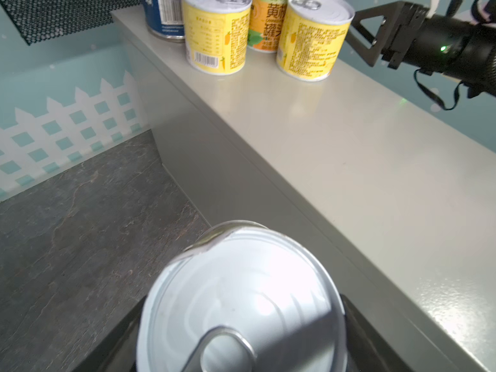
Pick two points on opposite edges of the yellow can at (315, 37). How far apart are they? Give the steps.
Actual size: about 6.9 cm
Edge pixels: (282, 30), (342, 44)
Apparent size = sqrt((342 - 282)^2 + (44 - 30)^2) = 62 px
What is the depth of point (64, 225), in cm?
49.4
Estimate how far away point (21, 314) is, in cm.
40.3
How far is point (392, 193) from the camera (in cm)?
19.0
